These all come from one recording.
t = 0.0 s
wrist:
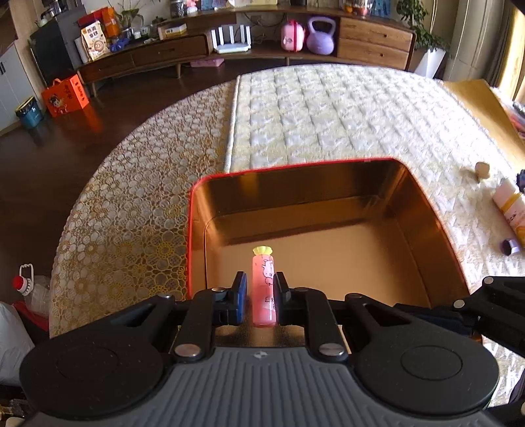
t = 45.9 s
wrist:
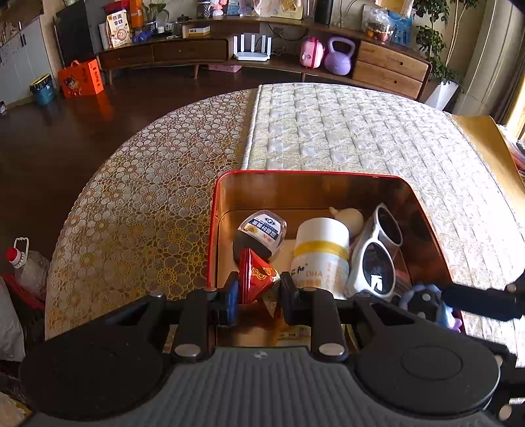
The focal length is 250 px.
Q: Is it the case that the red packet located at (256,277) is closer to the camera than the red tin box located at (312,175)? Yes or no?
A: yes
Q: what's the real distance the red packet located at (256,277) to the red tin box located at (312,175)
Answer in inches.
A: 4.3 in
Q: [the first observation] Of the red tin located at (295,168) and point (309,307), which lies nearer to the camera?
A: point (309,307)
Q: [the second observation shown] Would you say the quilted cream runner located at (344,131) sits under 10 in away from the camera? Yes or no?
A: no
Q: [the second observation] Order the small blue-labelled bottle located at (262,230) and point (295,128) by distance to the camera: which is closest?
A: the small blue-labelled bottle located at (262,230)
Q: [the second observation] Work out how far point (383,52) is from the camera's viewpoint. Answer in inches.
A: 44.7 in
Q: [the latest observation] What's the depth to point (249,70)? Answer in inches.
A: 65.7 in
